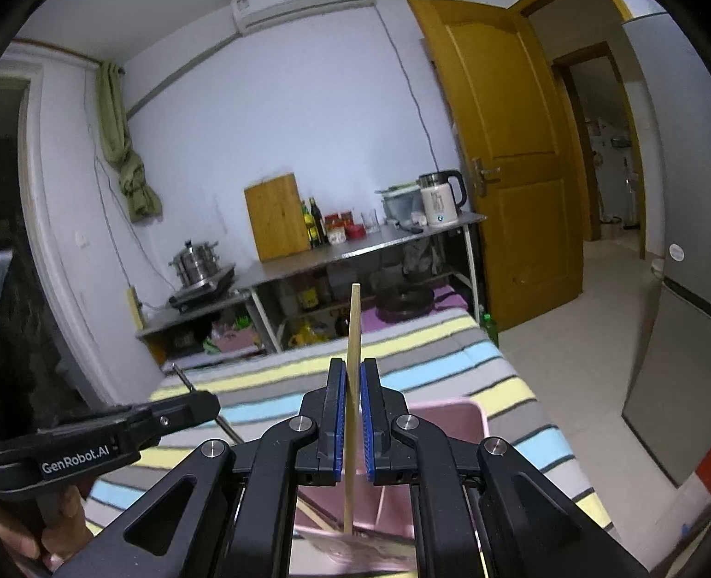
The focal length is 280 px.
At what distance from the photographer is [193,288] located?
3.989ft

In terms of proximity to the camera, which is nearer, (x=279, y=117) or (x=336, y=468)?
(x=336, y=468)

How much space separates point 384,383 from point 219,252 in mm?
1492

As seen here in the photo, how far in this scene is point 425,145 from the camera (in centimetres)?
147.4

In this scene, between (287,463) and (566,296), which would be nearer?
(287,463)

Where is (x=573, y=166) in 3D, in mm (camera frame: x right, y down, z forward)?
(1334, -754, 1227)

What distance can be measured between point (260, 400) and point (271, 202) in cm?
125.7

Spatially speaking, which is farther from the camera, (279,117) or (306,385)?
(279,117)

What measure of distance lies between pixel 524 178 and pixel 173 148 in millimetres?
2030

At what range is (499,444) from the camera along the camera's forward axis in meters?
0.063

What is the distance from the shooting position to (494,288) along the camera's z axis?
1.406 m

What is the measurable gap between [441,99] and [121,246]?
2.048 metres

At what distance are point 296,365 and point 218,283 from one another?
2.948ft

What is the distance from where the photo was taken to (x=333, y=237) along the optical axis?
1477 millimetres

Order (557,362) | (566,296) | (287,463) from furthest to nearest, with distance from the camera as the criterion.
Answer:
1. (566,296)
2. (557,362)
3. (287,463)

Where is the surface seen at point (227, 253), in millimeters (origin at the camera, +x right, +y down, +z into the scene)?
(-774, -217, 1589)

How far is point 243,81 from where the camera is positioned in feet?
4.116

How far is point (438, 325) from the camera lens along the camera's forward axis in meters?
0.536

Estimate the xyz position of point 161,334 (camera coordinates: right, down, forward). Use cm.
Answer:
(-110.0, 25.4, 131.7)

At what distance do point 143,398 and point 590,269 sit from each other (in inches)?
128.27

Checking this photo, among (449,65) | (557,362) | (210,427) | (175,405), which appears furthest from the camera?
(557,362)

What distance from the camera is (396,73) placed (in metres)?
1.306

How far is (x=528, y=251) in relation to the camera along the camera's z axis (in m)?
1.364
